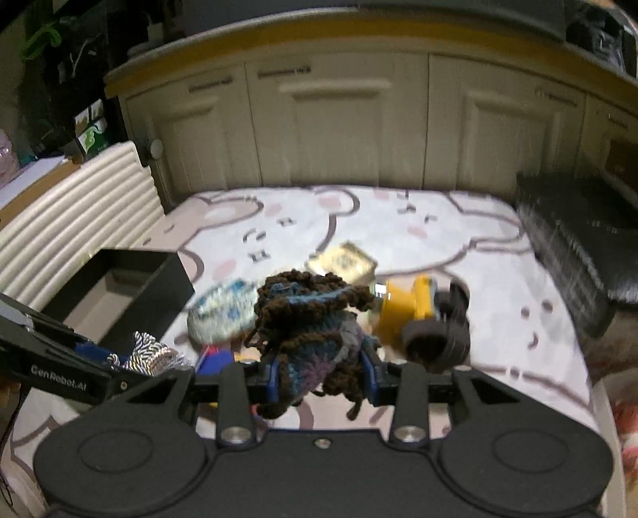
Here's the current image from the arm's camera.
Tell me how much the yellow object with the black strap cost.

Can't tell its price from the photo.

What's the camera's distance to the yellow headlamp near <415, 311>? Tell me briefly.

Roughly 10.8 inches from the viewpoint.

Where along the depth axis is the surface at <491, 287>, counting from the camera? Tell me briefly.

13.6 inches.

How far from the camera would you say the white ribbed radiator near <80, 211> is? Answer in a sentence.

It's roughly 14.9 inches from the lens.

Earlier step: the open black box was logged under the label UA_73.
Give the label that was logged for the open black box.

UA_73

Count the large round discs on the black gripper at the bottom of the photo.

There are two large round discs on the gripper.

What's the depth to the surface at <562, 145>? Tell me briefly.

About 16.5 inches.

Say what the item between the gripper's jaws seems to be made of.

It seems to be made of yarn.

